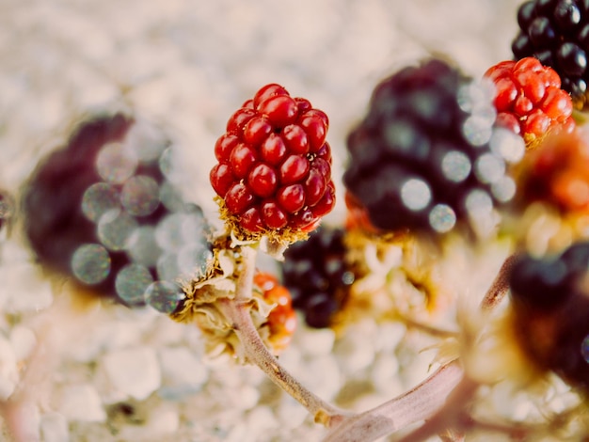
Please tell me whether the spot at pixel [129, 328] or the blackberry stem at [261, 350] is farther from the camera. the spot at pixel [129, 328]
camera to the spot at pixel [446, 271] distance pls
Measure in inches. about 4.4 inches
Depth reading at the spot at pixel [309, 165] (inches)? about 3.6 inches
Looking at this photo, what's the depth of the spot at pixel [468, 205] (inches)? about 4.0 inches
